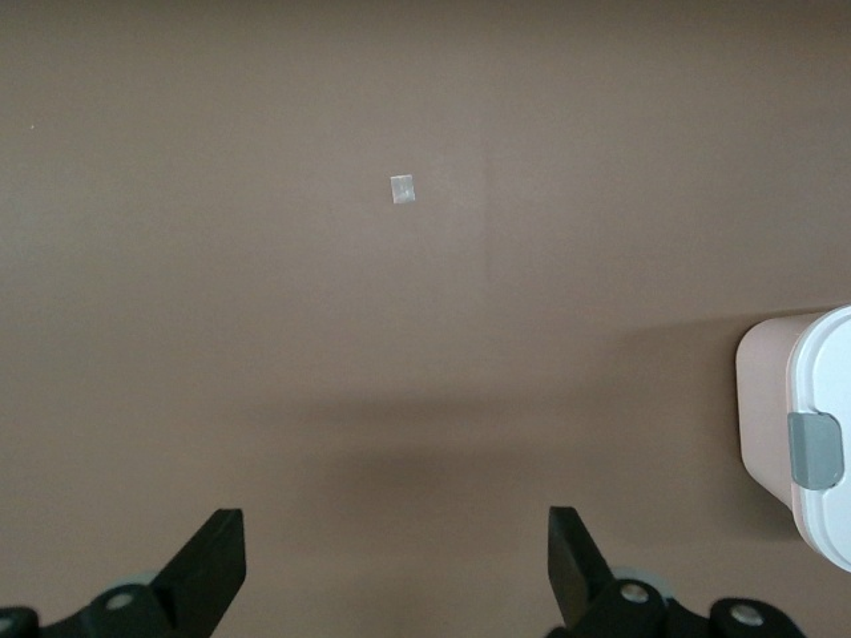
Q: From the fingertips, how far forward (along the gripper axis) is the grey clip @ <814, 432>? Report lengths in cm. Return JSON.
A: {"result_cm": 25.9}
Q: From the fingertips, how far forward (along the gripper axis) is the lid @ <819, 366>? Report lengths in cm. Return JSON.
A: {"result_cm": 26.4}
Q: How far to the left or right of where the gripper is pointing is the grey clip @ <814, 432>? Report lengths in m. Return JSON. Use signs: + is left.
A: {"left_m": -0.331}
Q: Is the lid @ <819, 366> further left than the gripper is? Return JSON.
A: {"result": false}
